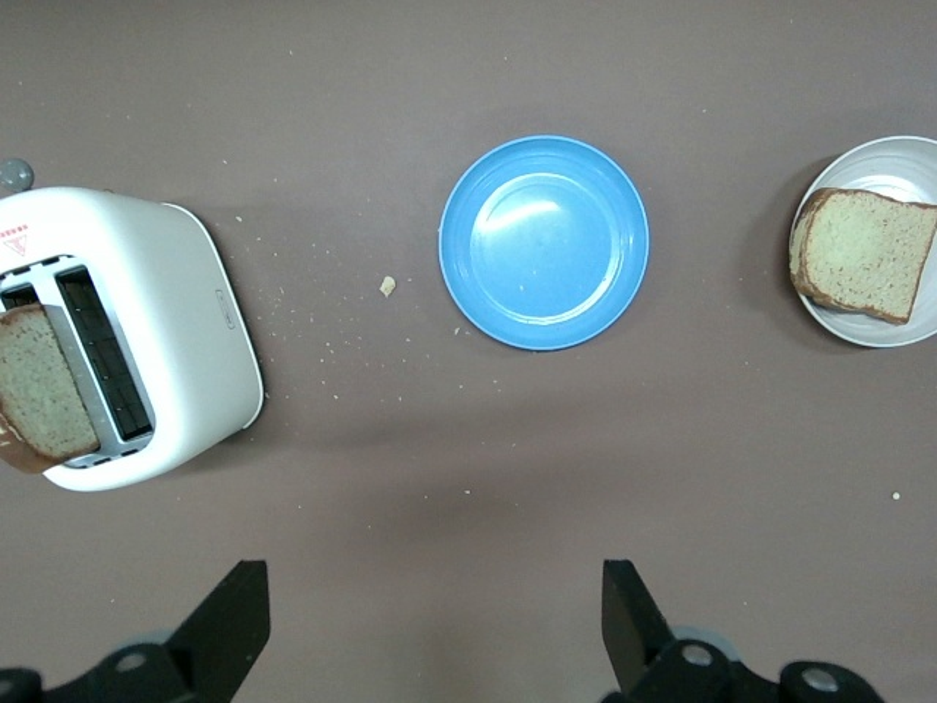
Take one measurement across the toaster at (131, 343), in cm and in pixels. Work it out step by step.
Physical span ≈ 21.0 cm
Opposite edges: (92, 191), (165, 472)
Apparent span = √((165 - 92)² + (472 - 191)²) = 290 px
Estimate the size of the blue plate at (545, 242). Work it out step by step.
Physical span ≈ 19.8 cm
Opposite edges: (544, 136), (544, 349)
Apparent span = 349 - 136 = 213 px
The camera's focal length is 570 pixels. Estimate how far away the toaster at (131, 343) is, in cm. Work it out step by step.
Depth = focal length × physical span / apparent span = 570 × 21.0 / 290 = 41.3 cm
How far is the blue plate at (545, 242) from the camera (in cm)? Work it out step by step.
Depth = focal length × physical span / apparent span = 570 × 19.8 / 213 = 53.0 cm
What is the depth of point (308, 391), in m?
0.572
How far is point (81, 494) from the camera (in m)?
0.585
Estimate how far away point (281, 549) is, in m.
0.596
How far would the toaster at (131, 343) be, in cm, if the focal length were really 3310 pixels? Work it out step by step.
Depth = focal length × physical span / apparent span = 3310 × 21.0 / 290 = 239.7 cm
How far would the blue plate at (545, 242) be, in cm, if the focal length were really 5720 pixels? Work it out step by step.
Depth = focal length × physical span / apparent span = 5720 × 19.8 / 213 = 531.7 cm
